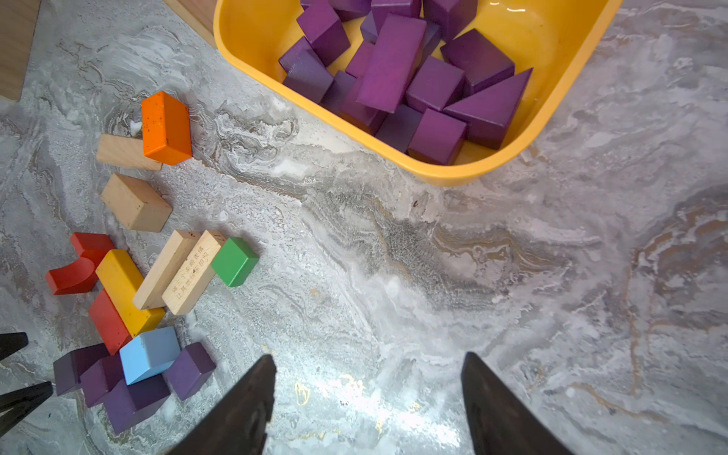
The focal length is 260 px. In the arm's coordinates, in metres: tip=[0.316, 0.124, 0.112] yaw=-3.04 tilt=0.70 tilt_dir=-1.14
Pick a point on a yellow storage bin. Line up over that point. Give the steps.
Yellow storage bin: at (444, 175)
Spot straight below the gripper: (401, 323)
Offset right in the image: about 0.033 m
Offset up in the image: about 0.080 m
Image right, in the arm's axes = (cos(yaw), sin(yaw)) = (cos(-3.04), sin(-3.04)) = (-0.995, -0.101)
Image up, in the arm's axes = (-sin(yaw), cos(yaw)) = (0.101, -0.995)
Move = offset right * image right + offset up * image up = 0.033 * (-0.995, -0.101) + 0.080 * (0.101, -0.995) = (-0.025, -0.083) m
New position = tip + move = (0.316, 0.124) + (-0.025, -0.083) = (0.291, 0.041) m
Distance to move = sqrt((-0.025)^2 + (-0.083)^2) = 0.087 m
Lined up to begin with (within 0.02 m)? 0.087 >= 0.02, so no
